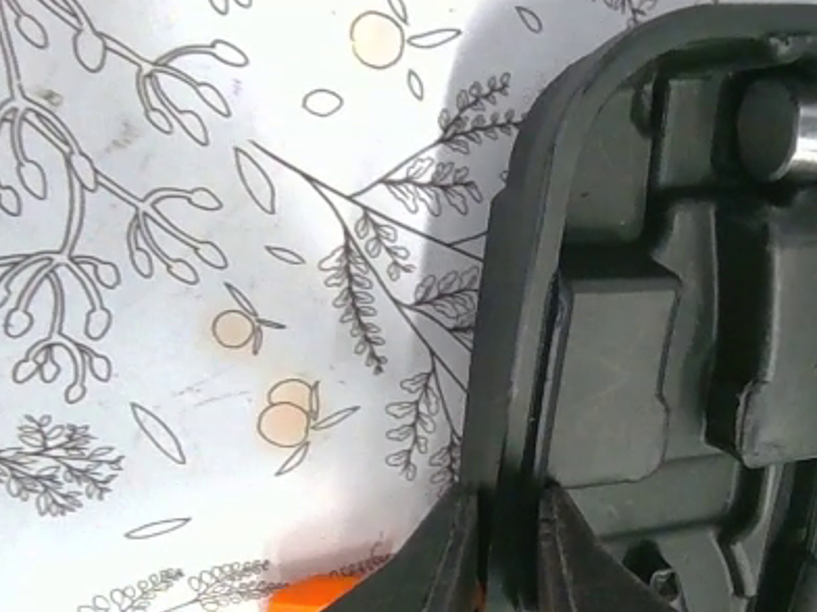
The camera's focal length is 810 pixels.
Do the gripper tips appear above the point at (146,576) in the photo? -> Yes.
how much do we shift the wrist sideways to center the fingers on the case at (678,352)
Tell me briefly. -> Roughly 3.4cm to the right.
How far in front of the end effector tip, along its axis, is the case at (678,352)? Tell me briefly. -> About 2.6cm along the axis.
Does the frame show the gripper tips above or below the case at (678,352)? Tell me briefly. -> The gripper tips appear below the case at (678,352) in the frame.
